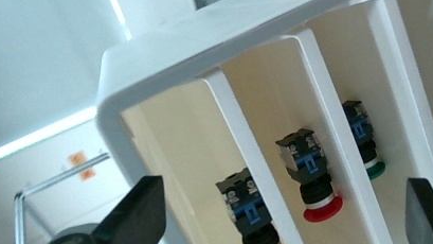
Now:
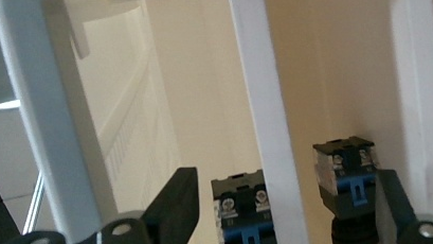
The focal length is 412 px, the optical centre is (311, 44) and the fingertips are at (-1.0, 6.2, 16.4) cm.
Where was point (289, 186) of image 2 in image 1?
[266, 174]
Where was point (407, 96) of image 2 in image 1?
[322, 103]
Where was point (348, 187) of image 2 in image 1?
[304, 163]
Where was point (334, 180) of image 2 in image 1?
[293, 161]
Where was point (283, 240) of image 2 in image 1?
[270, 206]
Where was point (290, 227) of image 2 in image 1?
[273, 198]
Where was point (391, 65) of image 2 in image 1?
[308, 87]
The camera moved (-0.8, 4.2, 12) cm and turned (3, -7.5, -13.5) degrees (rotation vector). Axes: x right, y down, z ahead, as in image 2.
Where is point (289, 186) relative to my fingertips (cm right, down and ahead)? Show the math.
Match in image 1: (266, 174)
Lens distortion: small
Without the rotation = (266, 174) rotated by (-3, 7.5, 13.5) degrees = (288, 188)
Shift in y = 188 - 186 = 2 px, too small to triangulate
Depth ~ 15.1 cm
Right of the camera = (x - centre x) * depth / focal length = (289 - 311) * 15.1 / 412 = -0.8 cm
Down from the camera = (y - centre y) * depth / focal length = (186 - 44) * 15.1 / 412 = 5.2 cm
Offset = (right, down, depth) - fingertips = (-0.8, 5.2, 15.1) - (-1.0, 6.2, 16.4) = (0.2, -1.0, -1.3) cm
Between the fingers? maybe
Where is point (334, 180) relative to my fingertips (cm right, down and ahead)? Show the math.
Match in image 1: (293, 161)
Lens distortion: small
Without the rotation = (293, 161) rotated by (-3, 7.5, 13.5) degrees = (317, 183)
Shift in x = 317 - 334 = -17 px
Pixels from centre = 317 - 311 = 6 px
Depth = (focal length * move right - pixels from centre * move ahead) / shift = (412 * (-0.8) - 6 * 12) / (-17) = (-329.6 - 72) / (-17) = -401.6 / (-17) = 23.6 cm
Right of the camera = (x - centre x) * depth / focal length = (334 - 311) * 23.6 / 412 = 1.3 cm
Down from the camera = (y - centre y) * depth / focal length = (180 - 44) * 23.6 / 412 = 7.8 cm
Offset = (right, down, depth) - fingertips = (1.3, 7.8, 23.6) - (-1.0, 6.2, 16.4) = (2.3, 1.6, 7.2) cm
Between the fingers? no
